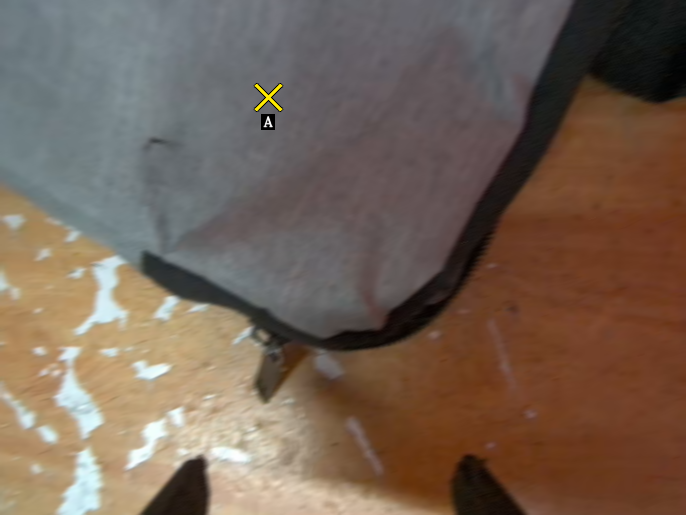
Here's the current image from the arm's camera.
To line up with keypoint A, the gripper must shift left.
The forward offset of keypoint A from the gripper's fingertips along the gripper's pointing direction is 3.6 centimetres.
